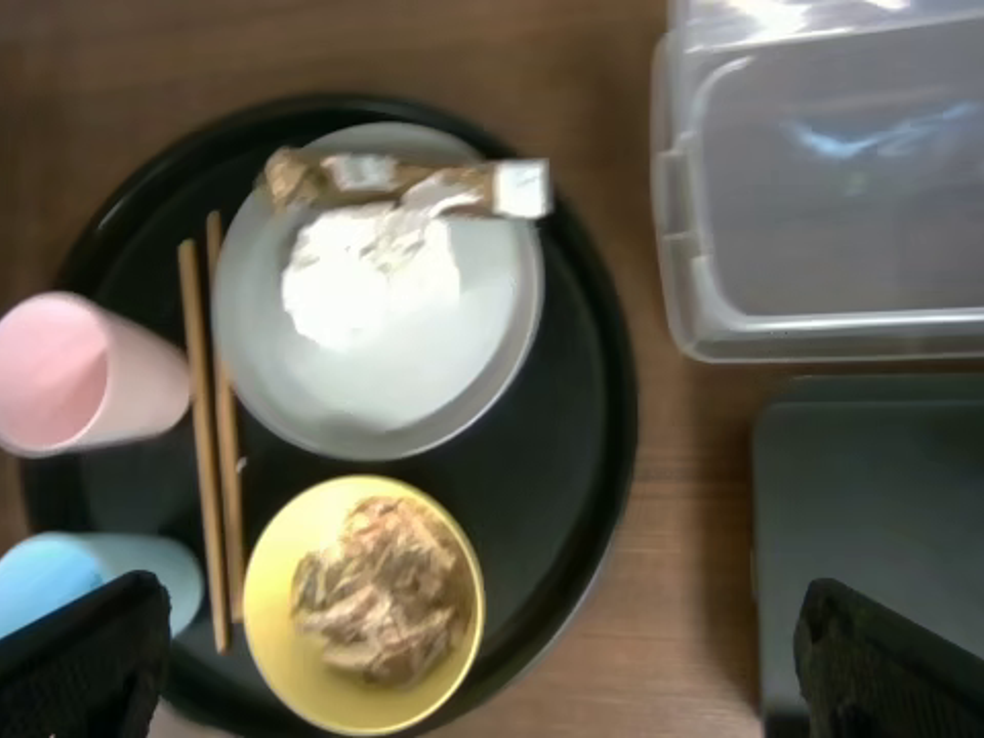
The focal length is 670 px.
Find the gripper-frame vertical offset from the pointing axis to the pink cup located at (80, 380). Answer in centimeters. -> 8.4 cm down.
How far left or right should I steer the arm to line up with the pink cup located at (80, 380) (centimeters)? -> 21.7 cm left.
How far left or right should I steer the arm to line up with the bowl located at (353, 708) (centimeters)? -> 6.1 cm left.
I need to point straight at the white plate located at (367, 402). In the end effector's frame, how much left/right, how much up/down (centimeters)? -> 6.4 cm left; 10.3 cm down.
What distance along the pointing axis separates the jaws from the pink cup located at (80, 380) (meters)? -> 0.250 m.
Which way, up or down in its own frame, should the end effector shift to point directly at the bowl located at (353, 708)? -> Down.
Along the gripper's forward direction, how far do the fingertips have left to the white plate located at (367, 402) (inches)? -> 10.3 in.
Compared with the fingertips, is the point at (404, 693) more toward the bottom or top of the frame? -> Bottom.
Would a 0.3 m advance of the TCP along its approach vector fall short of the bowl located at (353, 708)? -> No.
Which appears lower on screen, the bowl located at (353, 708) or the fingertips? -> The bowl located at (353, 708).
